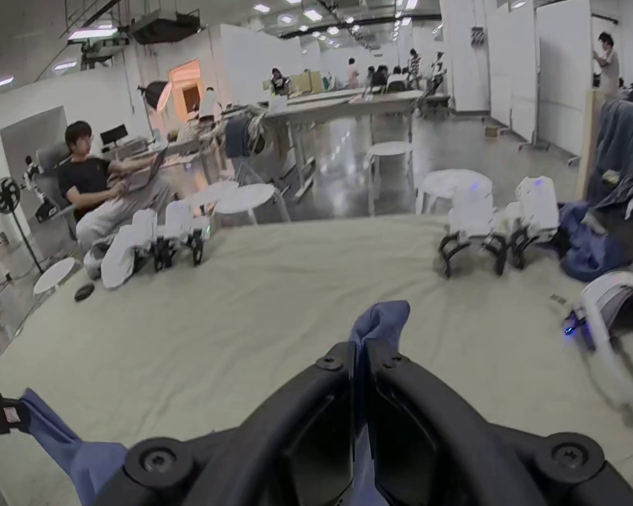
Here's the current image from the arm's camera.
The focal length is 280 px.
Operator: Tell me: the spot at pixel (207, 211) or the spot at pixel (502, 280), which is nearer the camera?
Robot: The spot at pixel (502, 280)
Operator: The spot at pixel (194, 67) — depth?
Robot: 571.2 centimeters
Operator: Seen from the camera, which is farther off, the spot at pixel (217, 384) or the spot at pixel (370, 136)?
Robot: The spot at pixel (370, 136)
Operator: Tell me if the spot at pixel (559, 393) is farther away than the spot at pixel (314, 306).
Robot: No
